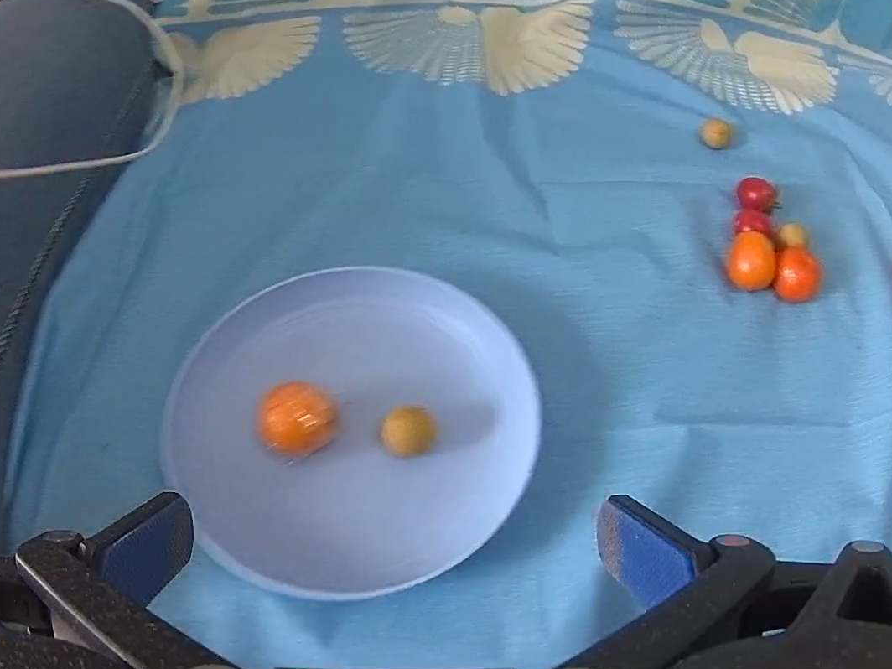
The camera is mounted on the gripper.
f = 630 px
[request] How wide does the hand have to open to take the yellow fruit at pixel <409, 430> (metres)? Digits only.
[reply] 0.030
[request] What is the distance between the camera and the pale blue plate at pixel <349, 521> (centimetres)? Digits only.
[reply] 30.5
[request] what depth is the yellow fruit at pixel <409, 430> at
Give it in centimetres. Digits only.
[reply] 31.4
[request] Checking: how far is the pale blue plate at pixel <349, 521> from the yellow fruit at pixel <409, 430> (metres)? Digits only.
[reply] 0.055
